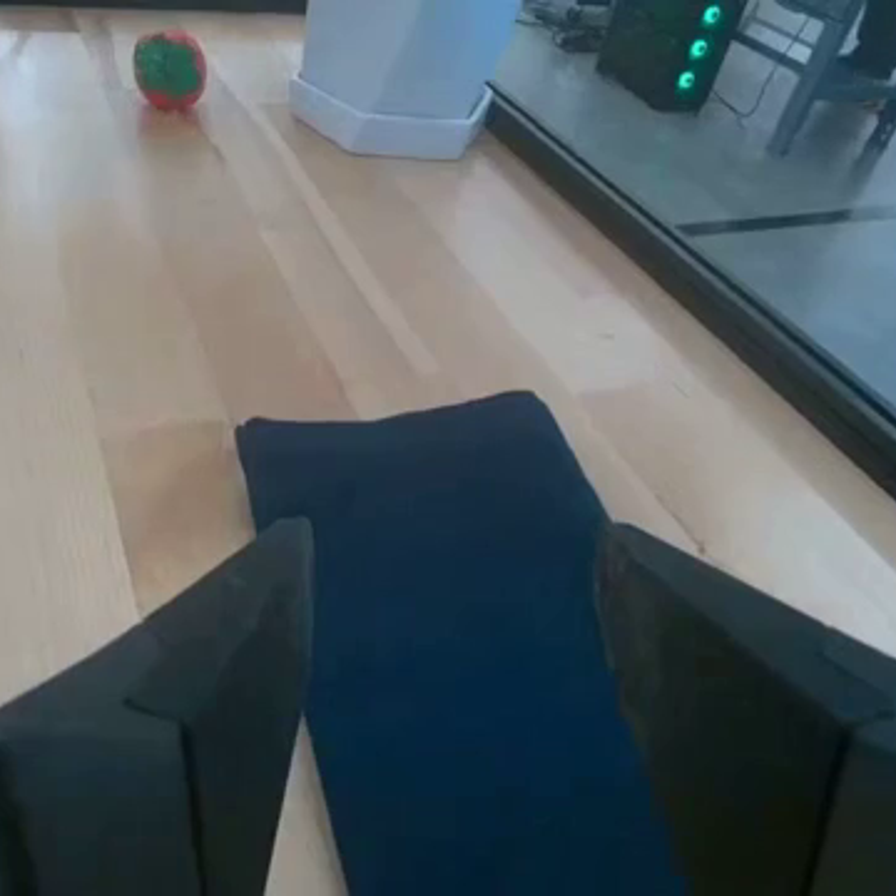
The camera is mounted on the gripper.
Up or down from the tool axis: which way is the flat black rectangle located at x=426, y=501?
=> Down.
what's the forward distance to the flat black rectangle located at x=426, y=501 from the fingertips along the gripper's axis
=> 5.6 inches.
